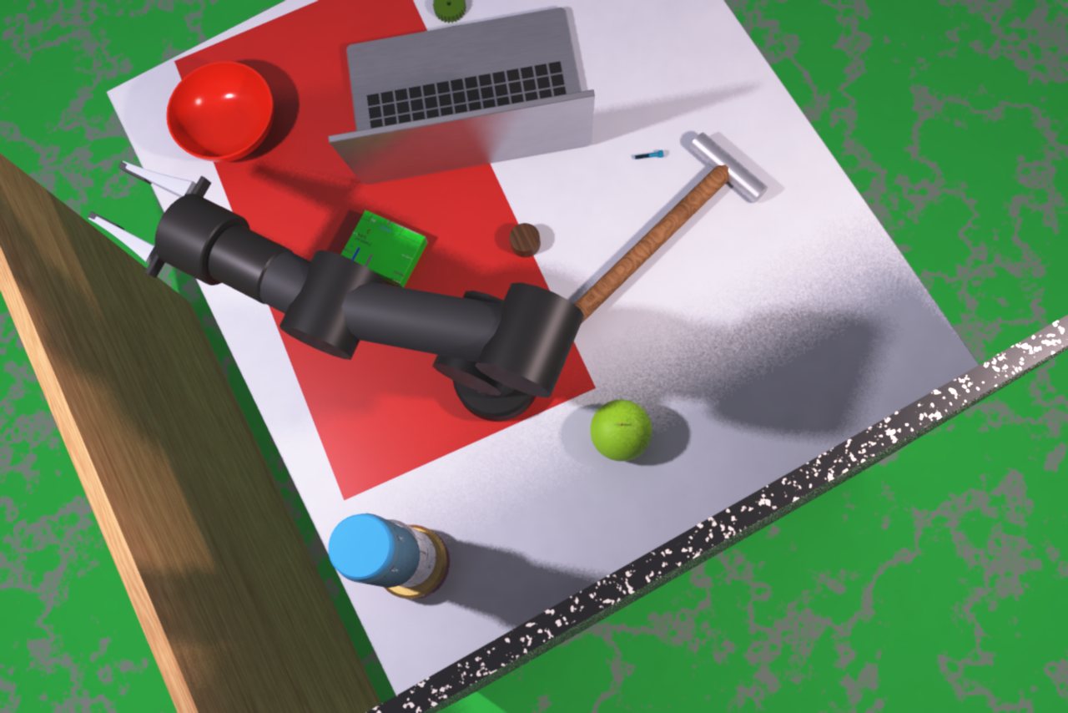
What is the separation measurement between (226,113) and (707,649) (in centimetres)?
122.1

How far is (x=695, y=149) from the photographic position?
1307mm

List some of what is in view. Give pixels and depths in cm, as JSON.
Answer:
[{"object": "gear", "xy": [449, 9], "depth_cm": 138.9}, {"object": "hammer", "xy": [676, 218], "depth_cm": 127.7}]

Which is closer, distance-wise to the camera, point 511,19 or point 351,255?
point 351,255

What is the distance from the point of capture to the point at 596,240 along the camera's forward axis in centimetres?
130.4

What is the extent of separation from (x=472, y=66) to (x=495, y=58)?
0.106 ft

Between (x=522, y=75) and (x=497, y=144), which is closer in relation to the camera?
(x=497, y=144)

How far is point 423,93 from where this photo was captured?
136.0 centimetres

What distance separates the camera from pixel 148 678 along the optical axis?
189.7cm

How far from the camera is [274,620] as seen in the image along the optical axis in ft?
4.95

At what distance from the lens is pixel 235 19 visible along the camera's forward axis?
2.25 m

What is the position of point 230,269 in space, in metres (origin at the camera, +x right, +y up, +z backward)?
(-0.314, 0.090, -1.054)

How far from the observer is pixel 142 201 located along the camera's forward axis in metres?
2.15

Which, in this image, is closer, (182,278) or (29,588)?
(29,588)

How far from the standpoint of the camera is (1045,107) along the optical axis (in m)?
2.07

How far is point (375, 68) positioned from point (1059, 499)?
4.716 ft

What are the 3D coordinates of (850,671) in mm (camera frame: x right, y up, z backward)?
(566, -563, -1820)

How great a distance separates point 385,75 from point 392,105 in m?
0.05
